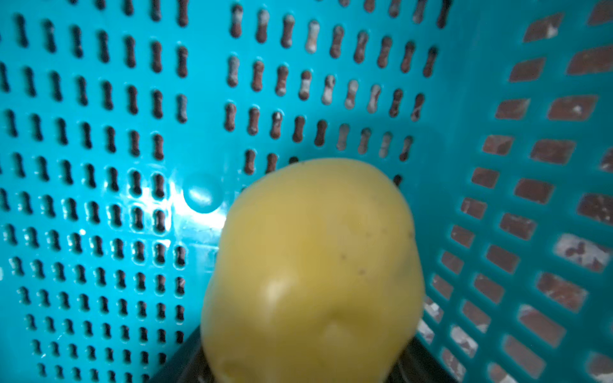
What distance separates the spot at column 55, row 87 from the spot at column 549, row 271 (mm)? 177 mm
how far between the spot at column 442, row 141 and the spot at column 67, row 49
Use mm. 145 mm
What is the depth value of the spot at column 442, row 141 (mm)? 88 mm
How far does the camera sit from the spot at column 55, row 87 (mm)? 81 mm
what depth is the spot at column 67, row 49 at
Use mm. 77 mm
